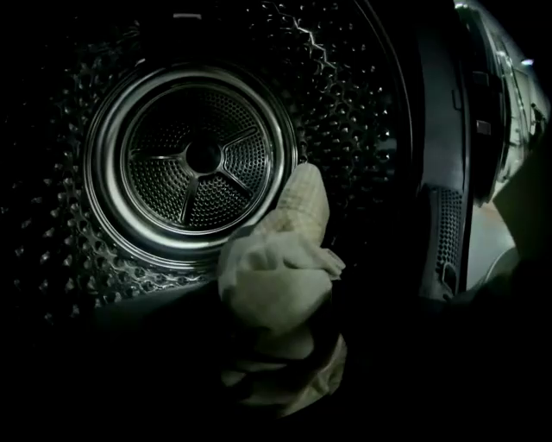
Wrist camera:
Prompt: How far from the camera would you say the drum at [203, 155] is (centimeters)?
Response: about 28.7 cm

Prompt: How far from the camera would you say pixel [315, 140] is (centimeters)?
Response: about 35.2 cm

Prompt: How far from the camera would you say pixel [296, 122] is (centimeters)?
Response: about 35.5 cm

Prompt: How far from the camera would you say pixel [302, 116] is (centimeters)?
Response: about 33.0 cm

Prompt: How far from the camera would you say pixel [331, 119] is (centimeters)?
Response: about 28.0 cm

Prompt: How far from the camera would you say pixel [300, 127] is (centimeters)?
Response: about 35.9 cm

